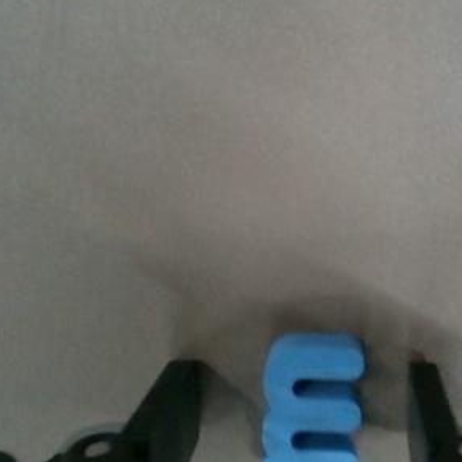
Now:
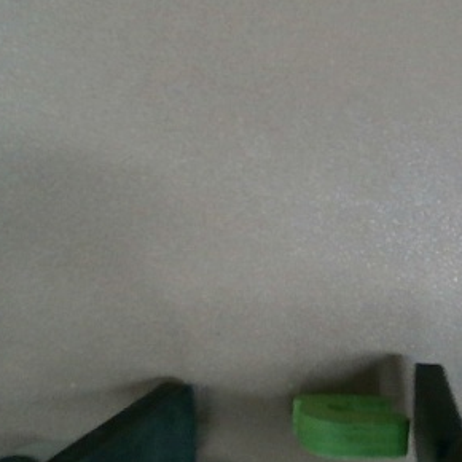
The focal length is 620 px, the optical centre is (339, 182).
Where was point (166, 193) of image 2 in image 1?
out of view
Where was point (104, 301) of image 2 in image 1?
out of view
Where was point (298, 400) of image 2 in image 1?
out of view
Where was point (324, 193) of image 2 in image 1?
out of view
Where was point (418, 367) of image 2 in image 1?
on the gripper
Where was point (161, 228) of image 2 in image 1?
out of view
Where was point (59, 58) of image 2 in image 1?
out of view
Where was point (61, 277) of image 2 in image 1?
out of view
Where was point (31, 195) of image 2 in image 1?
out of view
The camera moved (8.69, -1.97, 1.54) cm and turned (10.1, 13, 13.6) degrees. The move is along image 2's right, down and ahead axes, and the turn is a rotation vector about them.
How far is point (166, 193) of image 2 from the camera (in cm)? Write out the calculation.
Same point in image 1: out of view, so can't triangulate
Depth ≈ 14.3 cm
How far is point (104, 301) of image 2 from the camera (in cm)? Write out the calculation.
Same point in image 1: out of view, so can't triangulate
Depth ≈ 13.8 cm
